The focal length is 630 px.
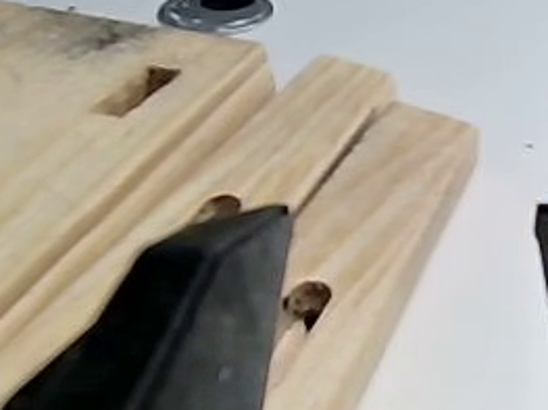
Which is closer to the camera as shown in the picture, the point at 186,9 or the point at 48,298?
the point at 48,298

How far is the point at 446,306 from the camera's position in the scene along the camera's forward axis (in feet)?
0.558

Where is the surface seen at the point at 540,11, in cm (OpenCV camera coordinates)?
(14.9, -11.0, 33.6)

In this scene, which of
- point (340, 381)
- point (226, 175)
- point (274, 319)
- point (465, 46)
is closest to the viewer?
point (274, 319)

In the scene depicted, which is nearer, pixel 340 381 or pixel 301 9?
pixel 340 381

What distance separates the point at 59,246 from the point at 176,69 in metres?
0.094

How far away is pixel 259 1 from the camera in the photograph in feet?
1.153

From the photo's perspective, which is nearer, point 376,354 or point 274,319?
point 274,319

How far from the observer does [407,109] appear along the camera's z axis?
0.218 metres

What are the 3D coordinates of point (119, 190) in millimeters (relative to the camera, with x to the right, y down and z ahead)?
(-41, -4, 183)

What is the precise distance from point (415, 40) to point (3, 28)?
180mm

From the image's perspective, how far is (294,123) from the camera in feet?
0.699

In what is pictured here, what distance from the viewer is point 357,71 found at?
23.9 cm

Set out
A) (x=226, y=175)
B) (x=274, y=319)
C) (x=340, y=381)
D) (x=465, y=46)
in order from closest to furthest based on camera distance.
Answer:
(x=274, y=319) → (x=340, y=381) → (x=226, y=175) → (x=465, y=46)

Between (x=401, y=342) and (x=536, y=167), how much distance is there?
0.098 metres

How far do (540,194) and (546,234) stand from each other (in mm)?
124

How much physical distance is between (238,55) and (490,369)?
15.1cm

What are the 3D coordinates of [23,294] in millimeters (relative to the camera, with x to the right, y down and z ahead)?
(-55, 20, 155)

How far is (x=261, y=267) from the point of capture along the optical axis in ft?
0.294

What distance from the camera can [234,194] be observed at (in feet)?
0.607

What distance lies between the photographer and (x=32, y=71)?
0.241 m

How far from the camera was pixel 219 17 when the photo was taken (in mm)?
335
